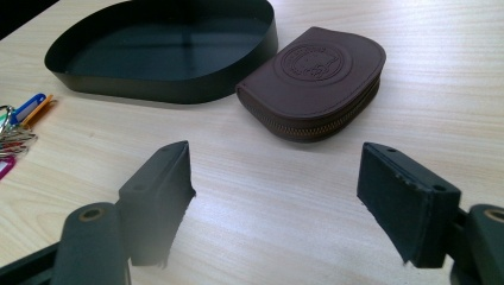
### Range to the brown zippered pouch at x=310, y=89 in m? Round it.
Around 0.18 m

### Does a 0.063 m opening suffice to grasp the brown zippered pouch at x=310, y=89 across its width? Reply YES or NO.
NO

